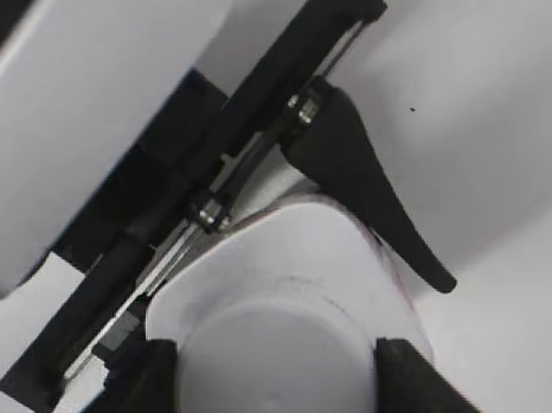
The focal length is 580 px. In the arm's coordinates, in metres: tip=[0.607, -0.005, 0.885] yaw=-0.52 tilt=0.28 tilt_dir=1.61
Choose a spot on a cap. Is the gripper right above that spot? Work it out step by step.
Cap: at (271, 408)
Spot straight below the gripper: (277, 383)
Error right in the image: about 0.001 m
Error up in the image: about 0.002 m
Image right, in the arm's axes = (cos(yaw), sin(yaw)) = (cos(-0.52), sin(-0.52)) = (0.868, -0.497)
Image up, in the arm's axes = (-sin(yaw), cos(yaw)) = (0.497, 0.868)
Move = error right * image right + error up * image up = 0.001 * (0.868, -0.497) + 0.002 * (0.497, 0.868) = (0.002, 0.001) m
Goal = tip + move = (0.607, -0.005) + (0.002, 0.001) = (0.609, -0.004) m
Length of the move = sqrt(0.002^2 + 0.001^2) = 0.002 m
Lined up (within 0.02 m)? 0.002 < 0.02, so yes
